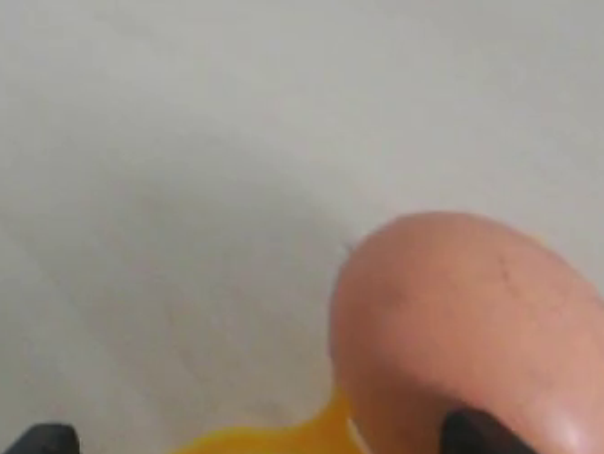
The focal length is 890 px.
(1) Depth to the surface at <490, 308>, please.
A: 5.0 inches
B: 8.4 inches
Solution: A
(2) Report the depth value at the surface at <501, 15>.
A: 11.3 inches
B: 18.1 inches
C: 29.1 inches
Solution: A
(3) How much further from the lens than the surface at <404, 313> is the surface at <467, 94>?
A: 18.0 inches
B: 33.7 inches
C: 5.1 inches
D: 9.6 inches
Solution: C
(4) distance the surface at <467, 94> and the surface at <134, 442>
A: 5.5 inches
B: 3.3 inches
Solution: A
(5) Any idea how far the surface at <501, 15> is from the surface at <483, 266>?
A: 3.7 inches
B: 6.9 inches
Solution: B
